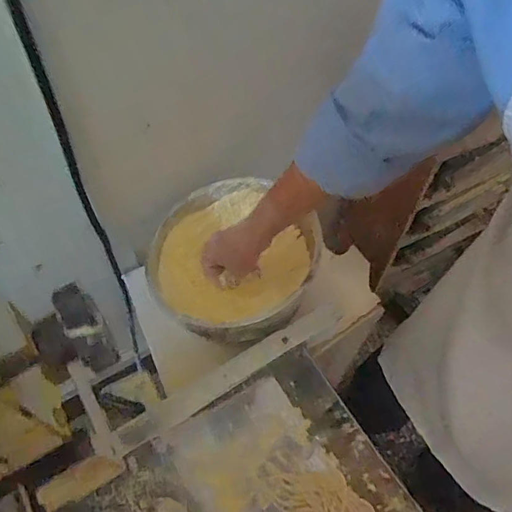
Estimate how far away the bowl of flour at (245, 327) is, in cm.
65.5
